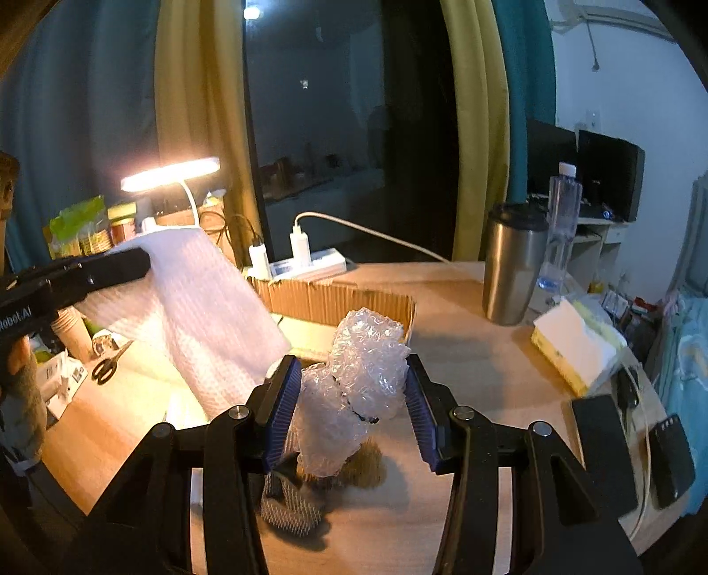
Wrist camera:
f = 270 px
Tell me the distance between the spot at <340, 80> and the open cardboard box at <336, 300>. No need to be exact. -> 83cm
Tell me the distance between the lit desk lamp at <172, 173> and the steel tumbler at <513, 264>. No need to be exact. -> 47cm
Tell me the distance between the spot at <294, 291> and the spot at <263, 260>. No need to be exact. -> 11cm
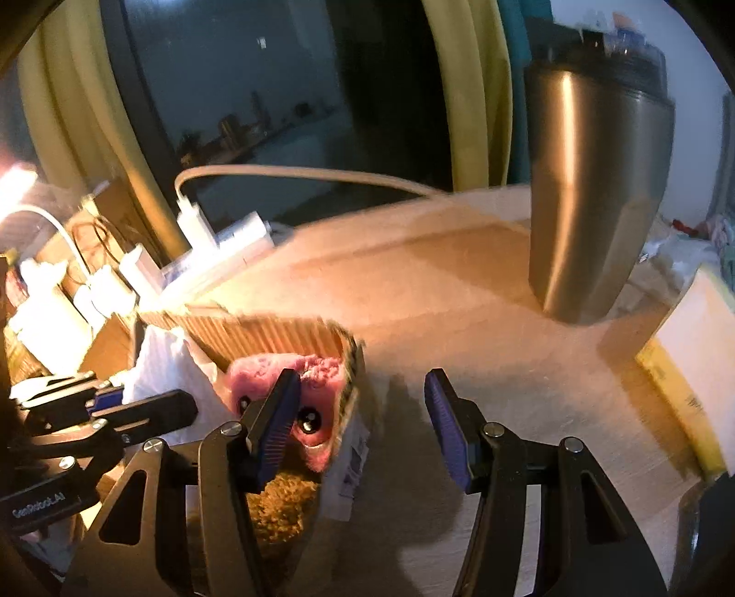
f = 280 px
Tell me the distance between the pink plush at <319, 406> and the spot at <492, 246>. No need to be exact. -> 20cm
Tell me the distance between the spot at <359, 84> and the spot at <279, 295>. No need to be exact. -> 65cm
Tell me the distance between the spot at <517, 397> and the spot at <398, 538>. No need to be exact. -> 10cm
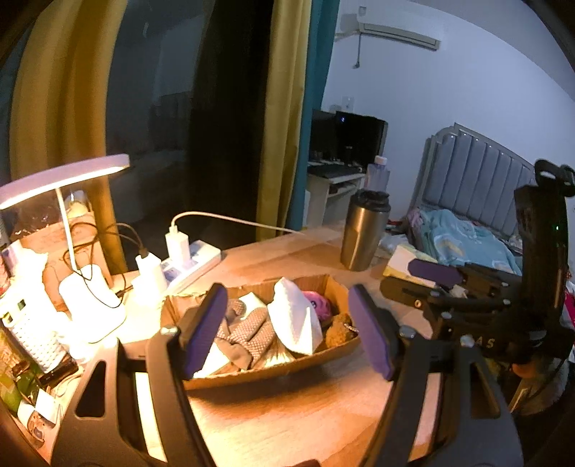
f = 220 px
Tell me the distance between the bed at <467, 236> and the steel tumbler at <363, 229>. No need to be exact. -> 155cm
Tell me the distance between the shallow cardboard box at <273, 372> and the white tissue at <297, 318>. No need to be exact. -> 7cm
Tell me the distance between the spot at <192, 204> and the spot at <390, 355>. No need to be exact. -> 93cm
